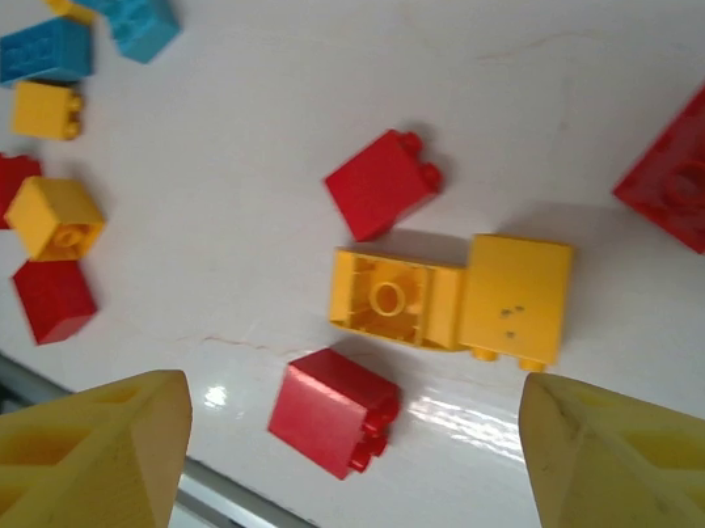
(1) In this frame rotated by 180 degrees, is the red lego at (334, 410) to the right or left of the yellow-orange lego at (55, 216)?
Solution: Left.
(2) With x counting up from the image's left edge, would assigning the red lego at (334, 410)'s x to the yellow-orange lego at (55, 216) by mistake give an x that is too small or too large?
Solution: Too large.
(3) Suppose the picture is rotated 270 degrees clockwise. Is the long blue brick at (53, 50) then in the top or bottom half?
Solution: Bottom.
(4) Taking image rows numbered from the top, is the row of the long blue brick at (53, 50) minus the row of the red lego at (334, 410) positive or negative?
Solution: Negative.
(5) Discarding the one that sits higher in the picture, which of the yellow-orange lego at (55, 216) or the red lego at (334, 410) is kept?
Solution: The red lego.
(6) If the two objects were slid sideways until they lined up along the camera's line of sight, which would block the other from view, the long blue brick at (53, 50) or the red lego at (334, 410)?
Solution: The red lego.
